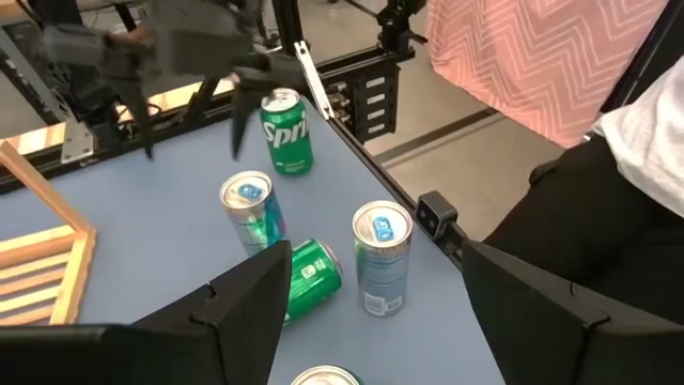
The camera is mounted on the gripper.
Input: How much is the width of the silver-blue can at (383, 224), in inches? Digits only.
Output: 1.9
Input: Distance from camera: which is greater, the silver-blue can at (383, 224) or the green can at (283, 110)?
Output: green can
